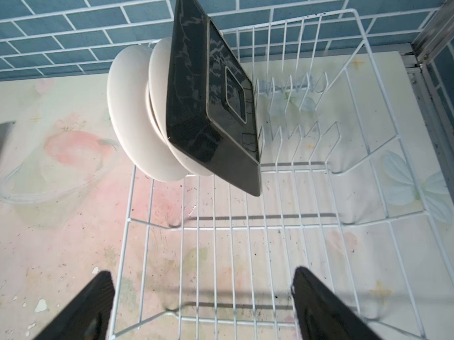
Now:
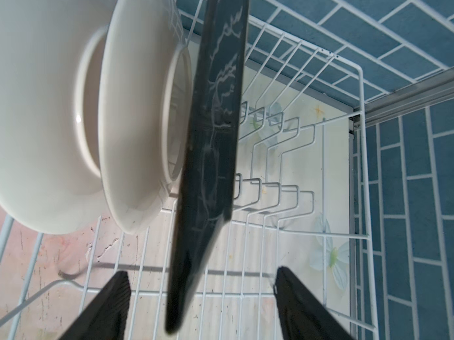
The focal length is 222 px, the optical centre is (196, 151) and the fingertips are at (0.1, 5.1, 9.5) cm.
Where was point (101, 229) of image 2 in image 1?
[187, 196]
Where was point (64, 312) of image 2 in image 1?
[175, 248]
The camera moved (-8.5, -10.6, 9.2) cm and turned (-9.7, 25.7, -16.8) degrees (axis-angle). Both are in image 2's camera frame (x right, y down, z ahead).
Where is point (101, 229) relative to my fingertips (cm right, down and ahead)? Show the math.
Match in image 1: (187, 196)
Lens distortion: small
Corrected for the turn = (187, 196) rotated by (9.7, -25.7, 16.8) degrees = (71, 140)
Shift in y = 140 - 229 = -89 px
Pixels from centre = 140 - 151 = -11 px
Depth = (focal length * move down - pixels from centre * move ahead) / shift = (222 * (-10.6) - (-11) * 9.2) / (-89) = (-2353.2 - (-101.2)) / (-89) = -2252 / (-89) = 25.3 cm
Right of the camera: about -11.0 cm
Down from the camera: about 8.3 cm
Offset = (right, down, depth) - fingertips = (-11.0, 8.3, 25.3) - (0.1, 5.1, 9.5) = (-11.1, 3.2, 15.8) cm
Would the fingertips close on that exact spot? no
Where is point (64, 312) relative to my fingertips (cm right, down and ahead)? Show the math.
Match in image 1: (175, 248)
Lens distortion: small
Corrected for the turn = (175, 248) rotated by (9.7, -25.7, 16.8) degrees = (41, 192)
Shift in y = 192 - 312 = -120 px
Pixels from centre = 192 - 151 = 41 px
Depth = (focal length * move down - pixels from centre * move ahead) / shift = (222 * (-10.6) - 41 * 9.2) / (-120) = (-2353.2 - 377.2) / (-120) = -2730.4 / (-120) = 22.8 cm
Right of the camera: about -13.7 cm
Down from the camera: about 15.5 cm
Offset = (right, down, depth) - fingertips = (-13.7, 15.5, 22.8) - (0.1, 5.1, 9.5) = (-13.8, 10.4, 13.3) cm
Would the fingertips close on that exact spot? no
